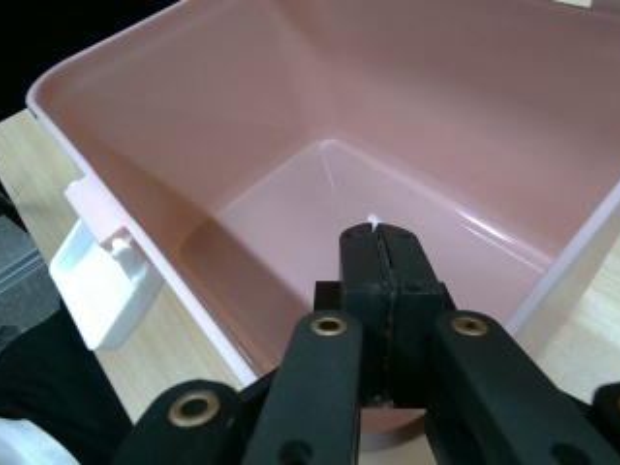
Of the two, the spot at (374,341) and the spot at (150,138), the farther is the spot at (150,138).
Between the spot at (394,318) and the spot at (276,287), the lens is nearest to the spot at (394,318).
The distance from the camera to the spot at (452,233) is 24.3 centimetres.
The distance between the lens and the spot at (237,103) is 26.2 centimetres.
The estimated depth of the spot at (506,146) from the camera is 19.6 centimetres.
